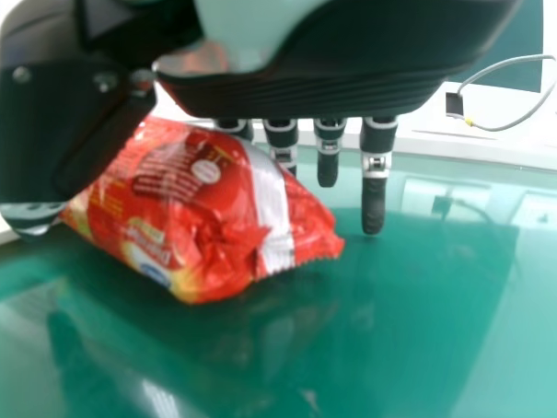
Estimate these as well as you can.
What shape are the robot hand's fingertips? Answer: They are narrow and cylindrical with rounded ends.
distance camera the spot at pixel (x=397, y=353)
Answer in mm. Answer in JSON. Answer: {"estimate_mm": 87}
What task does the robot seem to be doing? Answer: Grasping a red snack packet
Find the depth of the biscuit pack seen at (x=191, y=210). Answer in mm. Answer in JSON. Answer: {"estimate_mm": 89}
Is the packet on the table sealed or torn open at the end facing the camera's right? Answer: The end on the right looks sealed, with a crimped edge.
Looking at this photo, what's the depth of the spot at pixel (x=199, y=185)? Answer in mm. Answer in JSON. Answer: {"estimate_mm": 92}
